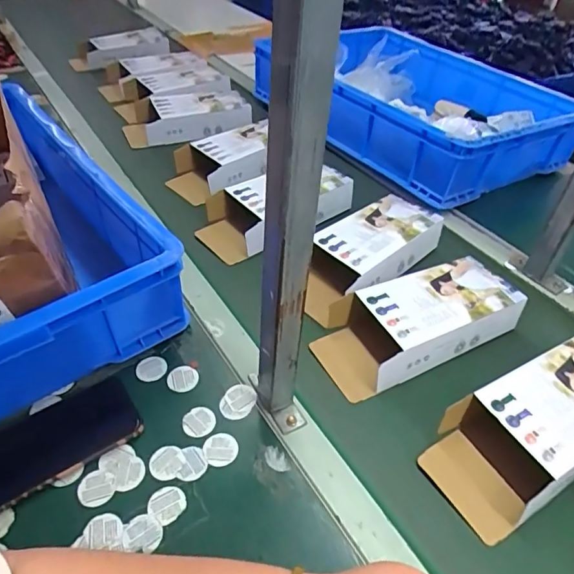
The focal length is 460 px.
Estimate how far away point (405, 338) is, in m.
0.54
